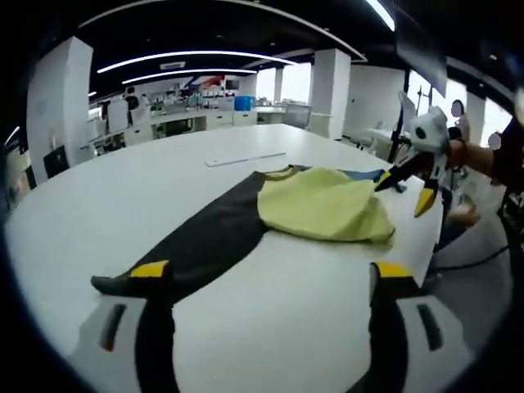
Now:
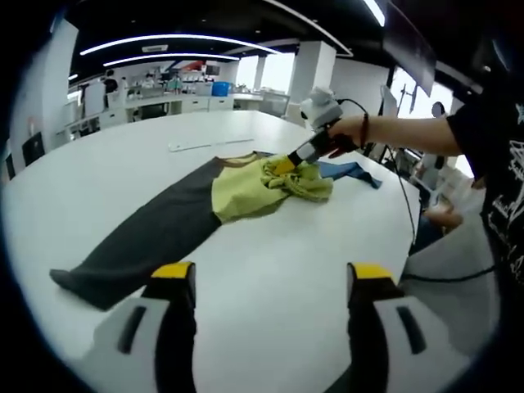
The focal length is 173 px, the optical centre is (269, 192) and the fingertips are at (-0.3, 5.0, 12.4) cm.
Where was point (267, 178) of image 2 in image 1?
[309, 190]
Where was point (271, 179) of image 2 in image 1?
[312, 192]
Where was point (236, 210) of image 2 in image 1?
[284, 222]
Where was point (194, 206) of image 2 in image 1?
[242, 218]
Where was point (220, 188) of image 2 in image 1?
[265, 201]
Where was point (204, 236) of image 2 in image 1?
[253, 245]
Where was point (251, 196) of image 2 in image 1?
[297, 207]
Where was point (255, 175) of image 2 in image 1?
[297, 188]
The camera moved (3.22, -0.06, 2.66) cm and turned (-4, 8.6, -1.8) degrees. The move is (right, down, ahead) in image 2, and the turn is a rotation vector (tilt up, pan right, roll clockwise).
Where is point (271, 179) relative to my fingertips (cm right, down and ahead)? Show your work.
Match in image 1: (312, 192)
Lens distortion: too large to triangulate
Estimated depth ≈ 33.6 cm
Right of the camera = (x − centre x) × depth / focal length = (271 − 269) × 33.6 / 173 = 0.4 cm
Down from the camera = (y − centre y) × depth / focal length = (179 − 192) × 33.6 / 173 = -2.5 cm
Offset = (right, down, depth) − fingertips = (0.4, -2.5, 33.6) − (-0.3, 5.0, 12.4) = (0.7, -7.5, 21.2) cm
Between the fingers? no
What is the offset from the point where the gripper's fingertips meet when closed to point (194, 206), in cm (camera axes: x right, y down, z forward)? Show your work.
Match in image 1: (242, 218)
Lens distortion: too large to triangulate
Estimated depth ≈ 26.5 cm
Right of the camera ≈ -12.3 cm
Down from the camera ≈ 2.3 cm
Offset = (right, down, depth) − fingertips = (-12.3, 2.3, 26.5) − (-0.3, 5.0, 12.4) = (-12.0, -2.7, 14.1) cm
Between the fingers? no
